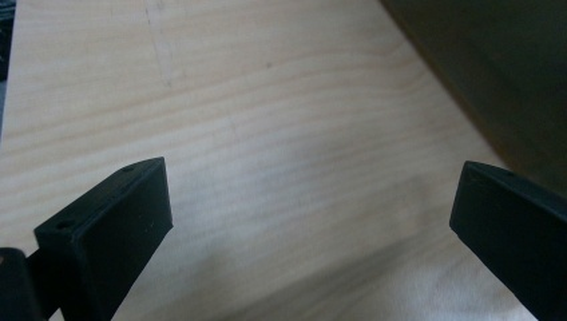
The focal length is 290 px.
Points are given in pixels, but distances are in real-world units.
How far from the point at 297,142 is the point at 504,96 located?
0.376ft

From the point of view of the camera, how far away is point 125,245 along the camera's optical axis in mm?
68

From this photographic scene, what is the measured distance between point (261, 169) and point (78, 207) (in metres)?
0.08

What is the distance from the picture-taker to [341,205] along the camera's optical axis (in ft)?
0.42

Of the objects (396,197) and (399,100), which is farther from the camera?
(399,100)

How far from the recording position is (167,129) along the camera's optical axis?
0.471ft

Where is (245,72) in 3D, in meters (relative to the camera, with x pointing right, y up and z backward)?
(-0.021, 0.048, -0.160)

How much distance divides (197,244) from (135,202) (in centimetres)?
5.4

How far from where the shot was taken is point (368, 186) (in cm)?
13.1

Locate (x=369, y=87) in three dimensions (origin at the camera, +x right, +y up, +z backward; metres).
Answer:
(0.046, 0.039, -0.156)

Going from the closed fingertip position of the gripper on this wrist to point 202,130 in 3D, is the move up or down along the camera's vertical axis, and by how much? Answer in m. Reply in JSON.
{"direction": "up", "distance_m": 0.022}

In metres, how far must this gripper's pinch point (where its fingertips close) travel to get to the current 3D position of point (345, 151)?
0.03

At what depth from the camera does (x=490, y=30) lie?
17.6cm

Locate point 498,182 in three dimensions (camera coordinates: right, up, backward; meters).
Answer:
(0.054, -0.005, -0.073)

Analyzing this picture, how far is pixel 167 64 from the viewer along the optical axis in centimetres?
16.2

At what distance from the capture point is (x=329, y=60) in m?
0.16

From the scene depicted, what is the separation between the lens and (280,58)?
165mm

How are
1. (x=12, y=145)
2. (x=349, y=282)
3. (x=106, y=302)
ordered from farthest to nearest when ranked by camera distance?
(x=12, y=145) > (x=349, y=282) > (x=106, y=302)

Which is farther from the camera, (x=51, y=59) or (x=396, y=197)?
(x=51, y=59)

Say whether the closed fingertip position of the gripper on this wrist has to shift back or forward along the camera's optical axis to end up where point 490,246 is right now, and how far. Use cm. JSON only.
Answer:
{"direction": "back", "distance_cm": 3.7}

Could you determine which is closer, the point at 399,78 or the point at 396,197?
the point at 396,197

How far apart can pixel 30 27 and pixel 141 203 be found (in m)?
0.18

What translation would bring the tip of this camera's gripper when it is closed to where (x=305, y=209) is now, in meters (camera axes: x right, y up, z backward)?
(0.000, -0.014, -0.014)

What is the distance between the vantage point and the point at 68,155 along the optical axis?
0.448 ft

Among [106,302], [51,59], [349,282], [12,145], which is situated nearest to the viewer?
[106,302]

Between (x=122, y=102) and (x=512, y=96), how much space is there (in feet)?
0.68

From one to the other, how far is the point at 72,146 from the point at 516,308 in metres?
0.20
